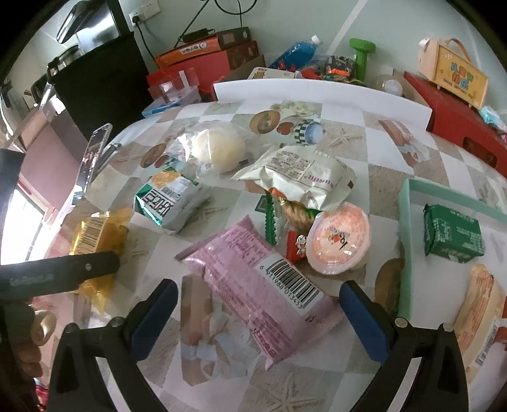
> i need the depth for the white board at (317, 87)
The camera is 0.250m from the white board at (317, 87).
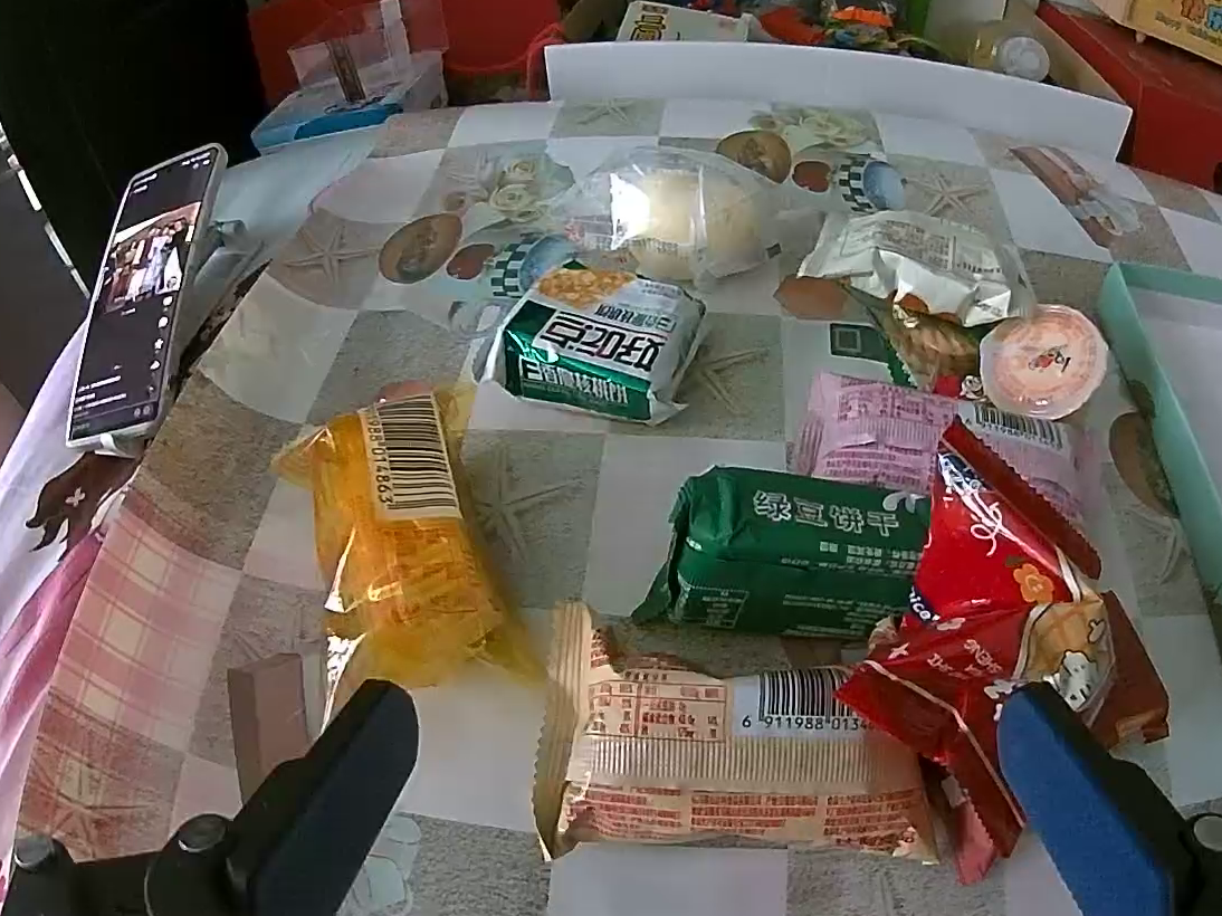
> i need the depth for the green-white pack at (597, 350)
The camera is 0.223m from the green-white pack at (597, 350).
